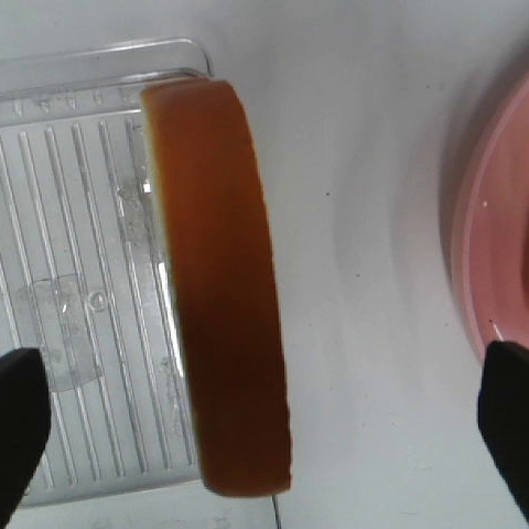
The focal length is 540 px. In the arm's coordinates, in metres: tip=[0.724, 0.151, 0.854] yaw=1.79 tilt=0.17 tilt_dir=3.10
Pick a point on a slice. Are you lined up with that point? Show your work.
Slice: pixel (228, 331)
Spot straight below the gripper: (264, 383)
Gap right in the picture ≈ -0.007 m
Gap up in the picture ≈ 0.017 m
Picture right, in the arm's axes = (cos(yaw), sin(yaw)) = (cos(1.79), sin(1.79)) = (-0.217, 0.976)
Picture up, in the arm's axes = (-sin(yaw), cos(yaw)) = (-0.976, -0.217)
Move = gap right × picture right + gap up × picture up = -0.007 × (-0.217, 0.976) + 0.017 × (-0.976, -0.217) = (-0.015, -0.011) m
Target = tip + move = (0.724, 0.151) + (-0.015, -0.011) = (0.709, 0.140) m
Distance to move = √((-0.015)² + (-0.011)²) = 0.019 m
Lined up (within 0.02 m)? 0.019 < 0.02, so yes
